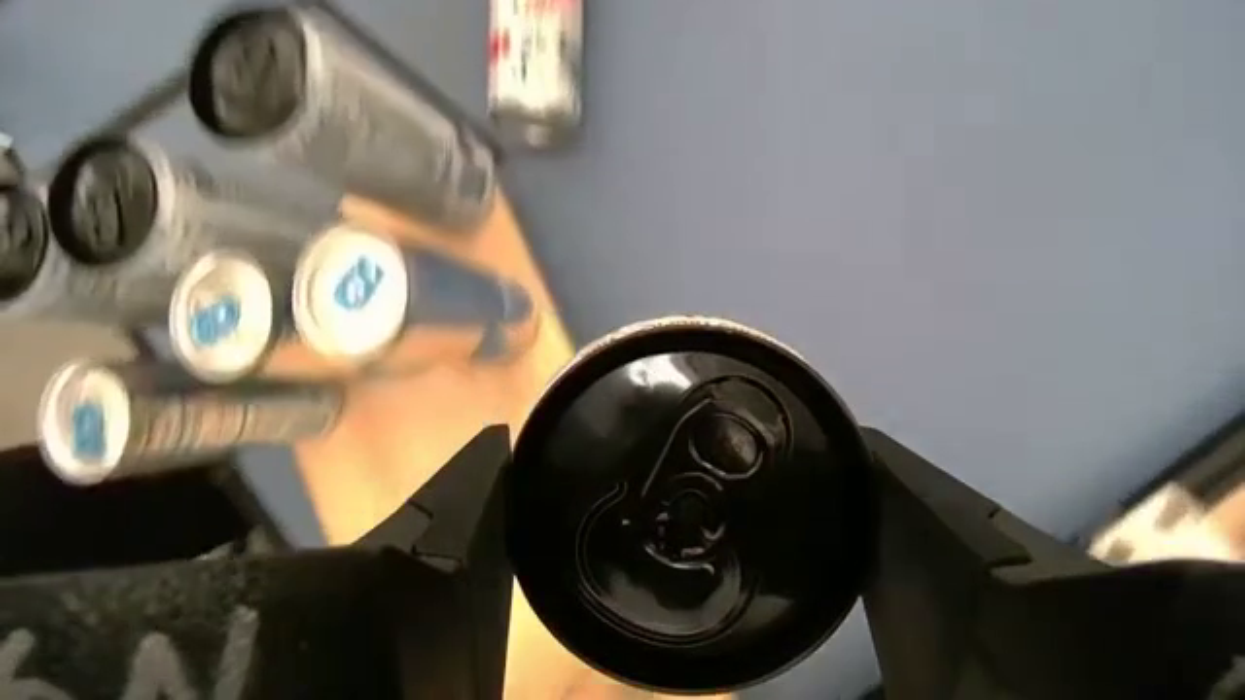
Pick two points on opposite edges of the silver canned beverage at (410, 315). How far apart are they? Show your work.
True size ≈ 4.6 cm
Opposite edges: (396, 364), (430, 252)
Apparent size = √((430 − 396)² + (364 − 252)²) = 117 px
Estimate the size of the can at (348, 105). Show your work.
True size ≈ 14.9 cm
Opposite edges: (198, 46), (493, 162)
Apparent size = √((493 − 198)² + (162 − 46)²) = 317 px
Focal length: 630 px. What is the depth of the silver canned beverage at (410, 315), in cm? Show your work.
Distance from the camera = focal length × true size ÷ apparent size = 630 × 4.6 ÷ 117 = 24.8 cm
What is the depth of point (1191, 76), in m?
0.325
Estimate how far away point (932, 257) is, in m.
0.353
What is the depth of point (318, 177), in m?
0.258
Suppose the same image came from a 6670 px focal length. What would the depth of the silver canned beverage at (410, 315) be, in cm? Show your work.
Distance from the camera = focal length × true size ÷ apparent size = 6670 × 4.6 ÷ 117 = 262.2 cm
